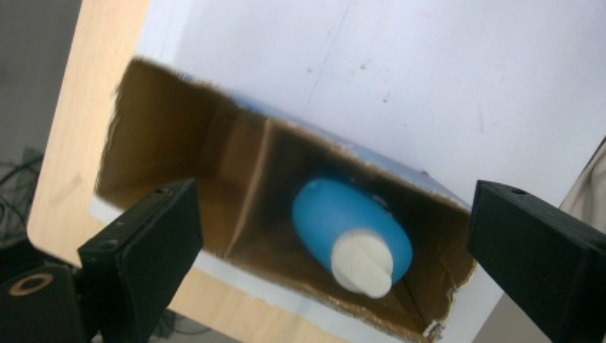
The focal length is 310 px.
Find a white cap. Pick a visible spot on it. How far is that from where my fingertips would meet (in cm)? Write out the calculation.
Where the fingertips would meet: pixel (329, 192), depth: about 11.4 cm
White cap: pixel (360, 257), depth: about 16.4 cm
Forward = object depth - fingertip depth = 16.4 - 11.4 = 5.0 cm
Right of the fingertips: about 2.1 cm
Down from the fingertips: about 3.8 cm
Total distance = sqrt(forward^2 + right^2 + down^2) = sqrt(5.0^2 + 2.1^2 + 3.8^2) = 6.6 cm
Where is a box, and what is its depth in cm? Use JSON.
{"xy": [186, 133], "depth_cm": 31.1}
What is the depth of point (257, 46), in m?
0.336
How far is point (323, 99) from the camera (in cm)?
33.8
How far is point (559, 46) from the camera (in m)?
0.306
